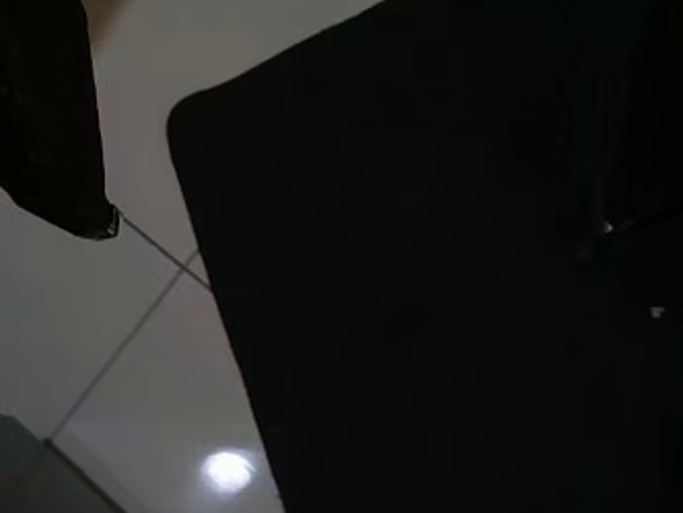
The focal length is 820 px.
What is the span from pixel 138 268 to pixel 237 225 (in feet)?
0.351

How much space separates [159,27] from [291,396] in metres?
0.412

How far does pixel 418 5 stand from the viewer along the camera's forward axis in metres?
0.825

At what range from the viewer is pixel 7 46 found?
0.072 metres

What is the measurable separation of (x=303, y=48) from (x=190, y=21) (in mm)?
123

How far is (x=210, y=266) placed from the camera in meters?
0.795

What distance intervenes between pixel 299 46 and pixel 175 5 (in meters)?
0.142

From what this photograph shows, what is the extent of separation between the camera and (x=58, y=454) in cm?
76.5

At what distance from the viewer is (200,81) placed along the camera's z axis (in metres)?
0.846

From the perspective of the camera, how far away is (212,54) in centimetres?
84.8

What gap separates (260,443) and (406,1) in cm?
45.0

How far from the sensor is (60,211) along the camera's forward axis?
3.87 inches

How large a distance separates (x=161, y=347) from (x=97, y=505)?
0.157 metres

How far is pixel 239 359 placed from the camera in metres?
0.785

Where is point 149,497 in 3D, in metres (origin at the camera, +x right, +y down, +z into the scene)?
(-0.179, 0.224, 0.735)

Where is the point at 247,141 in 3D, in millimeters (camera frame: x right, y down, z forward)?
(-97, -117, 844)

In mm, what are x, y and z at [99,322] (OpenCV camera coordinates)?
(-235, 64, 779)

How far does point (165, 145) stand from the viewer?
2.755 feet
